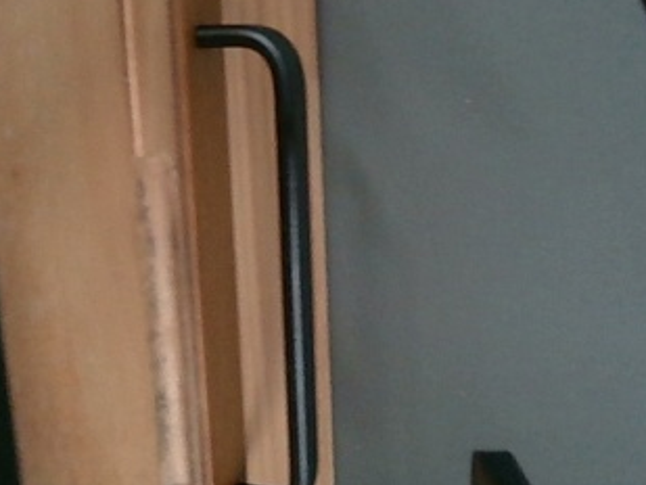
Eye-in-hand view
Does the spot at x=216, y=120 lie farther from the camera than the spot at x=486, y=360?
no
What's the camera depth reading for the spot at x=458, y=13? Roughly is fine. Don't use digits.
three hundred forty-seven millimetres
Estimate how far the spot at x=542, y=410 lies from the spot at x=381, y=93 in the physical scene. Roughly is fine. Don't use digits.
one hundred sixty-six millimetres
